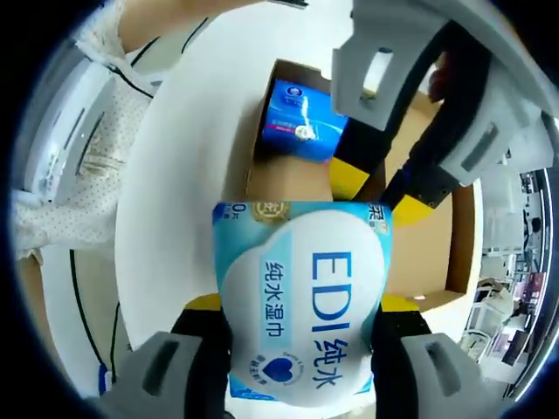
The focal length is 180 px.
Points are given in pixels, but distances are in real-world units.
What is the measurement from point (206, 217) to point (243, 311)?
19.2cm

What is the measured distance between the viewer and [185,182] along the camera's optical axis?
0.705ft

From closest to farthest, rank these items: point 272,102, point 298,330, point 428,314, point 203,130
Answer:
point 298,330
point 272,102
point 203,130
point 428,314

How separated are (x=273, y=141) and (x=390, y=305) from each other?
0.196 meters

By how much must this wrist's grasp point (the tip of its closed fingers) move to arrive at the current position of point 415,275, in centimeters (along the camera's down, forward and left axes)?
(2.7, 6.2, -14.5)

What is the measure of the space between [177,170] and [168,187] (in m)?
0.027

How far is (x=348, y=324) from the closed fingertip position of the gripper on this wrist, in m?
0.070

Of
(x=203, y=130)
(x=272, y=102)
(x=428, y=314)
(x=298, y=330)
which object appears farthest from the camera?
(x=428, y=314)

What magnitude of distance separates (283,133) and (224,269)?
0.171 meters

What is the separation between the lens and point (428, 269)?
0.632 ft

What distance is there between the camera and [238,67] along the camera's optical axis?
24.7cm

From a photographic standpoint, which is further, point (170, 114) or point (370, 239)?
point (170, 114)

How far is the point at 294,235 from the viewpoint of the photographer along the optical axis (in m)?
0.067

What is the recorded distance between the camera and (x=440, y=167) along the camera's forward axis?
0.053 m

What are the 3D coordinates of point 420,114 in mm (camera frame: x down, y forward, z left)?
(-162, 218, -209)

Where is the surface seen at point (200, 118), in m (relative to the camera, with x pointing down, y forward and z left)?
(-0.143, 0.225, 0.143)

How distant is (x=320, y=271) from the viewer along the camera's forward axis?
0.063 m

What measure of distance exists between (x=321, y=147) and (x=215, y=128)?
0.157 metres

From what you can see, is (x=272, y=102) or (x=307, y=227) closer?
(x=307, y=227)

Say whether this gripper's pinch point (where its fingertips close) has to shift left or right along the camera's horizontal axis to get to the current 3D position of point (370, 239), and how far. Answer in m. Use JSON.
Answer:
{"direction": "right", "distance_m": 0.020}

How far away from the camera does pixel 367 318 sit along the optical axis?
0.061 metres

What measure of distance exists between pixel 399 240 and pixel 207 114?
1.046 feet

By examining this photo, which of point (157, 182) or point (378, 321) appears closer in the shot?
point (378, 321)

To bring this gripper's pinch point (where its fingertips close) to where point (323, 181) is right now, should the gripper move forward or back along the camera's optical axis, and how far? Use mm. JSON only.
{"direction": "forward", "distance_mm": 102}

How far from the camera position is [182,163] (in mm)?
214

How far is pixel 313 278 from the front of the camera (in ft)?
0.204

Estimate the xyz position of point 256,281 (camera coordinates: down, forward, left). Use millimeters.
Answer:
(25, 61, 14)
